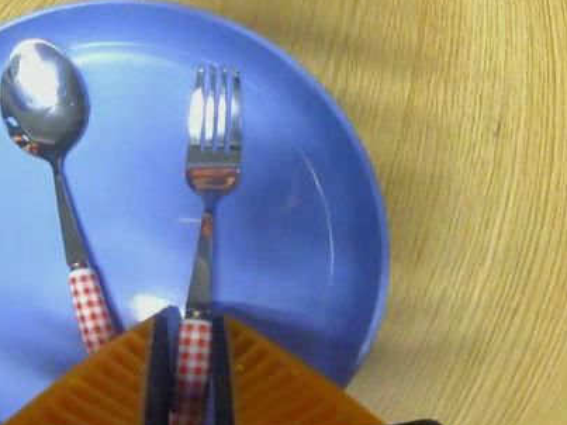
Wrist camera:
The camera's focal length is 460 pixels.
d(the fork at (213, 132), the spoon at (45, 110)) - 6.9 centimetres
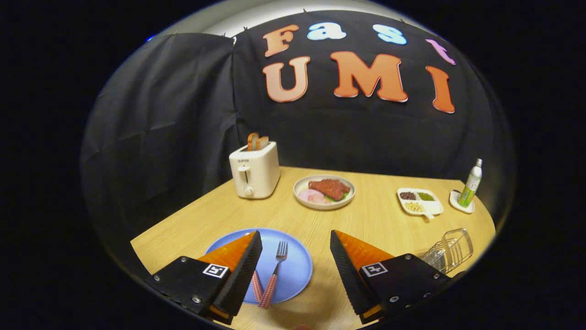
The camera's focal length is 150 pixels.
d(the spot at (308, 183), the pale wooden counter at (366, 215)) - 25.3 centimetres
